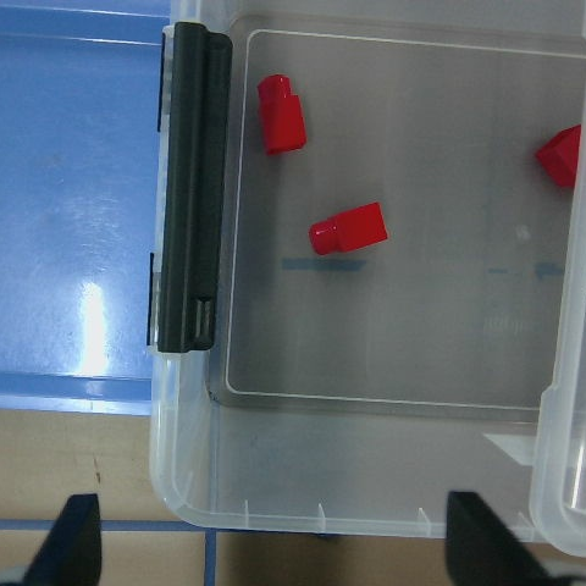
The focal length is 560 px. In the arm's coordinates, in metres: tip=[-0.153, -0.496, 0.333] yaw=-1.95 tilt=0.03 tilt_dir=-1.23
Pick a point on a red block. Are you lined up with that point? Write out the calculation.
Red block: at (355, 228)
Spot straight below the gripper: (239, 327)
Gap right in the picture: about 0.092 m
Gap up in the picture: about 0.084 m
Picture right, in the arm's axes = (cos(yaw), sin(yaw)) = (cos(-1.95), sin(-1.95)) = (-0.370, -0.929)
Picture up, in the arm's axes = (-sin(yaw), cos(yaw)) = (0.929, -0.370)
Move = gap right * picture right + gap up * picture up = 0.092 * (-0.370, -0.929) + 0.084 * (0.929, -0.370) = (0.044, -0.117) m
Target = tip + move = (-0.153, -0.496) + (0.044, -0.117) = (-0.109, -0.613) m
Length of the move = sqrt(0.044^2 + (-0.117)^2) = 0.125 m
Lined up (within 0.02 m)? 0.125 >= 0.02, so no
